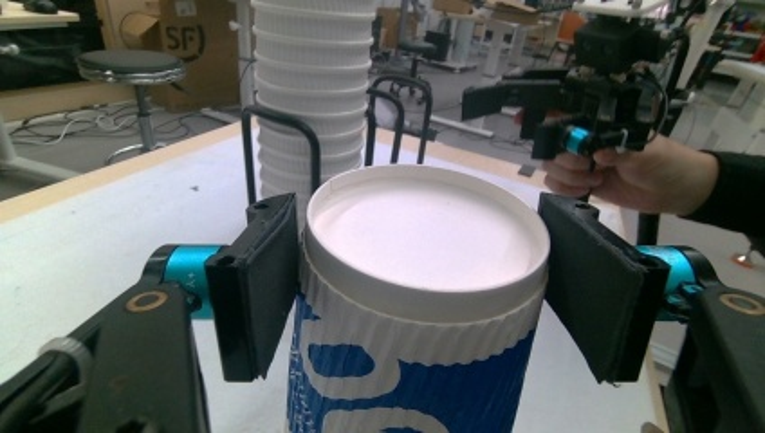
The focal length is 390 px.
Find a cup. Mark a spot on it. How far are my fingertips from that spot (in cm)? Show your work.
Where the fingertips would meet: at (416, 242), depth ≈ 11.4 cm
Cup: at (424, 298), depth ≈ 7.2 cm
Ahead = object depth − fingertip depth = 7.2 − 11.4 = -4.2 cm
Right of the fingertips ≈ -0.2 cm
Down from the fingertips ≈ 0.8 cm
Distance = √(ahead² + right² + down²) = √((-4.2)² + (-0.2)² + 0.8²) = 4.3 cm
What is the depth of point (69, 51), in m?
2.151
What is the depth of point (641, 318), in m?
0.069
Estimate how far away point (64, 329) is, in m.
0.246
